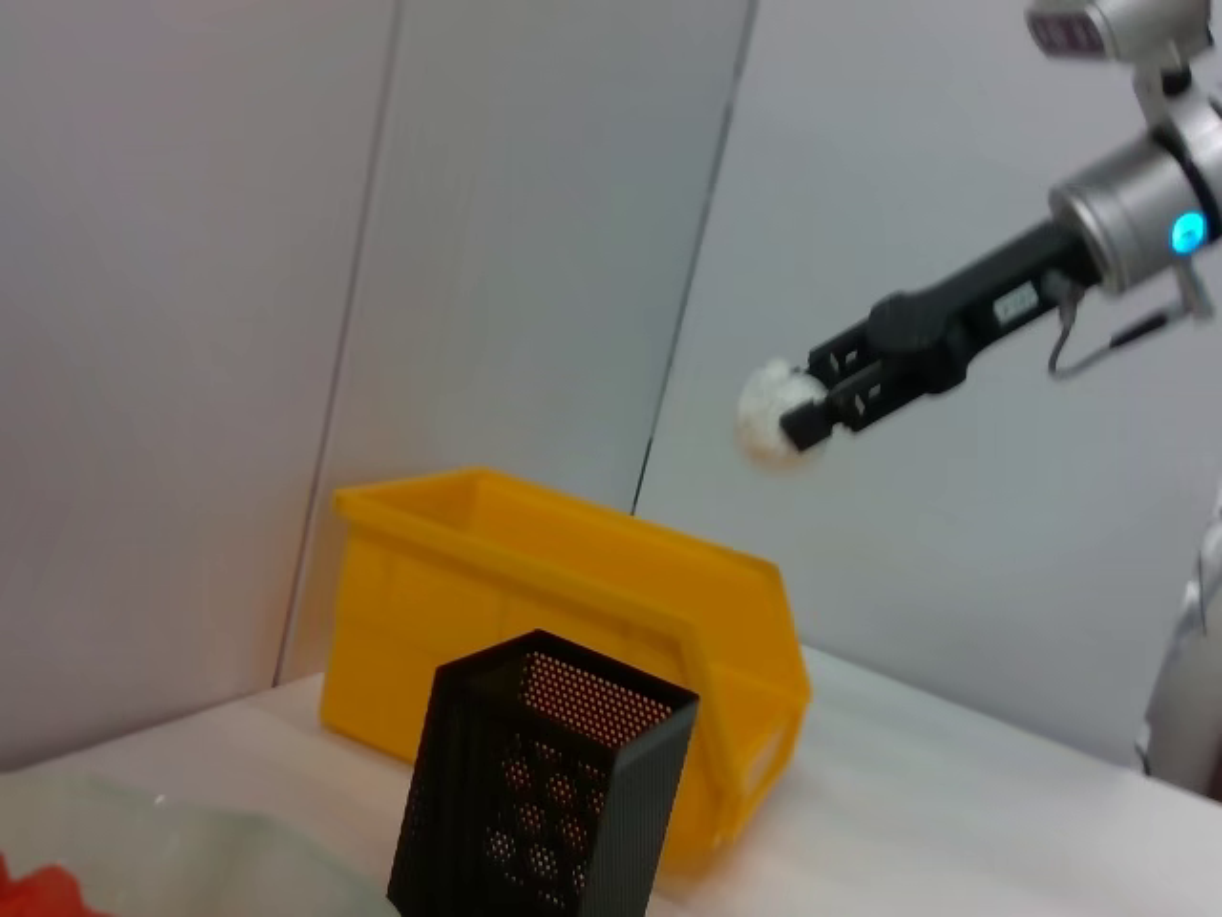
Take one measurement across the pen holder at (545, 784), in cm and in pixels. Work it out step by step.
Physical size ≈ 9.5 cm
Edge pixels: (414, 760), (670, 816)
Size in pixels = √((670 - 414)² + (816 - 760)²) = 262 px
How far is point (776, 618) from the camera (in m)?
0.598
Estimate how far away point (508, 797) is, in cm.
38.0
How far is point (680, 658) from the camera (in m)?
0.481
